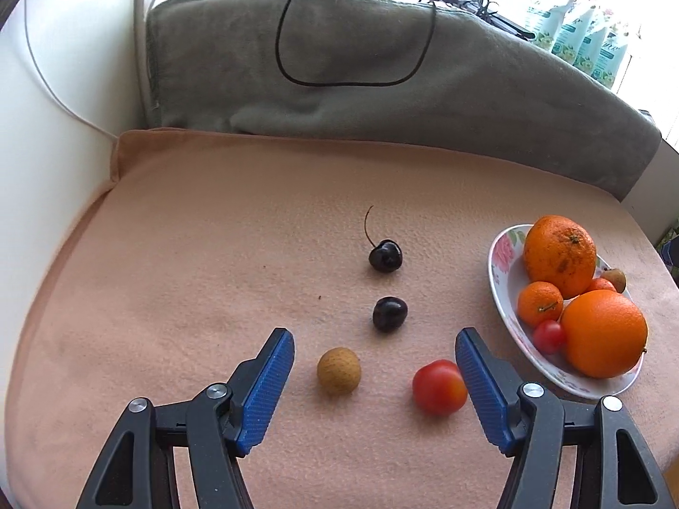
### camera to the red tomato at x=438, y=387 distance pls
about 14.4 cm

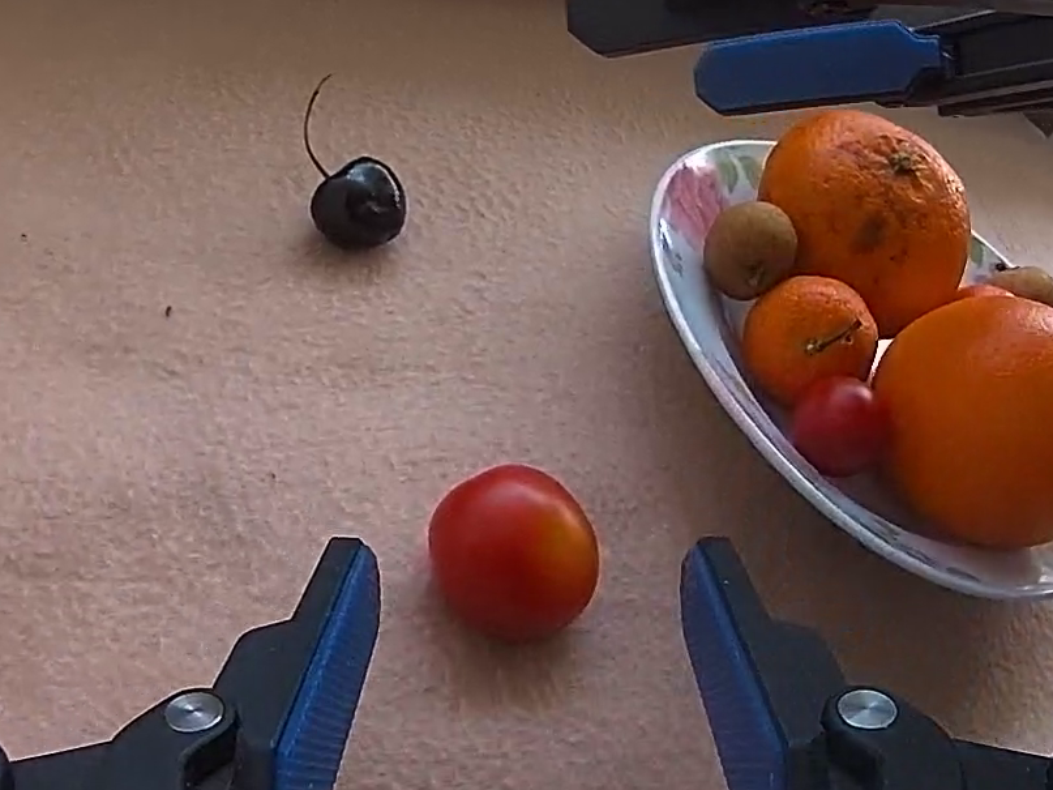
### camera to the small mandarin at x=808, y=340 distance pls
about 19.9 cm

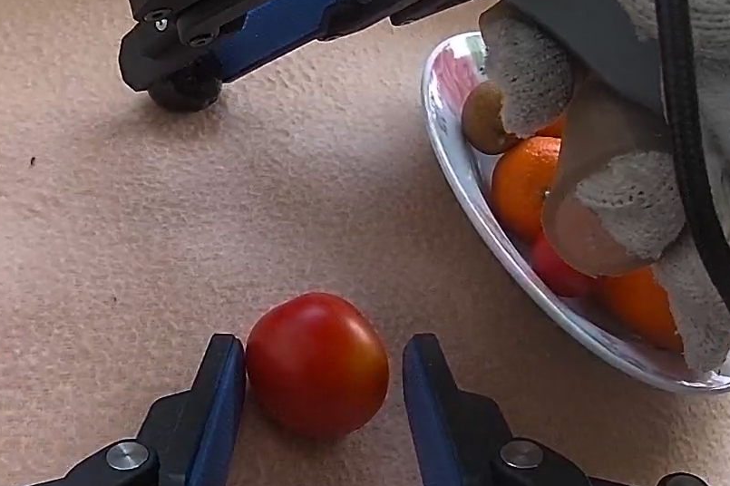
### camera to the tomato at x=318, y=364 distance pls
about 11.3 cm

